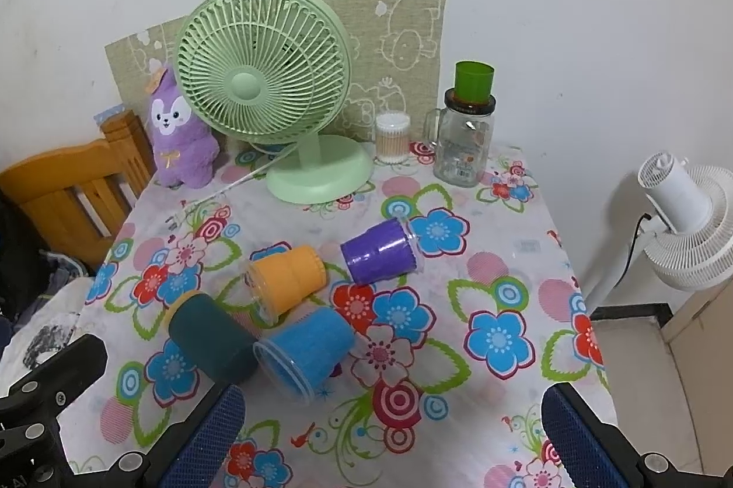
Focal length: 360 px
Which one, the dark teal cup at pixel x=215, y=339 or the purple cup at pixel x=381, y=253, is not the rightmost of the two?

the dark teal cup

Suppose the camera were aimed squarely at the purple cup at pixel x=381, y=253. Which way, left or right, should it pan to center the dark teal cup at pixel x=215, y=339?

left

